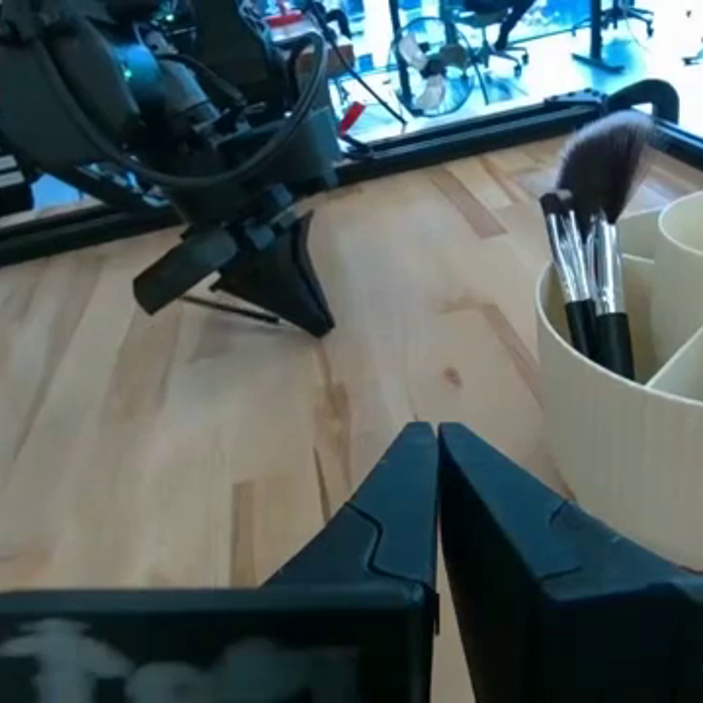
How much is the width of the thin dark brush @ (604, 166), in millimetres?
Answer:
37 mm
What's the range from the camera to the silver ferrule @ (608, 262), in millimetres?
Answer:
253 mm
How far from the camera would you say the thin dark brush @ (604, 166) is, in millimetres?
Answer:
255 mm
